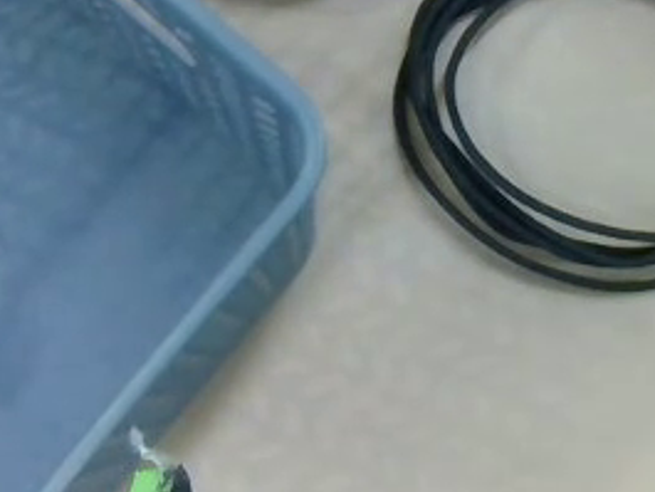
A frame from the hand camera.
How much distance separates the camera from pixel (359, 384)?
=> roughly 362 mm
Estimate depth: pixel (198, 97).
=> roughly 353 mm
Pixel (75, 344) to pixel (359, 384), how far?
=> roughly 121 mm
